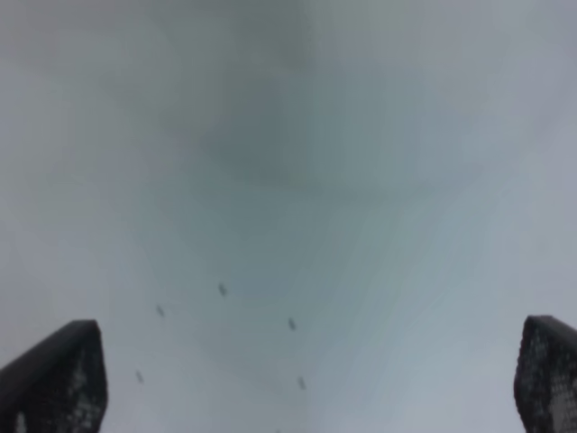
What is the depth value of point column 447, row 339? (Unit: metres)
0.209 m
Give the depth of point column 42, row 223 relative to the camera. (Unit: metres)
0.198 m
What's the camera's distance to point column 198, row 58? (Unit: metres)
0.191 m
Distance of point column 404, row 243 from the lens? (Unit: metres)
0.203 m
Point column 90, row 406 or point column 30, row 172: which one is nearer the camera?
Point column 90, row 406
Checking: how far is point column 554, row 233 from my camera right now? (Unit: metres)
0.204 m
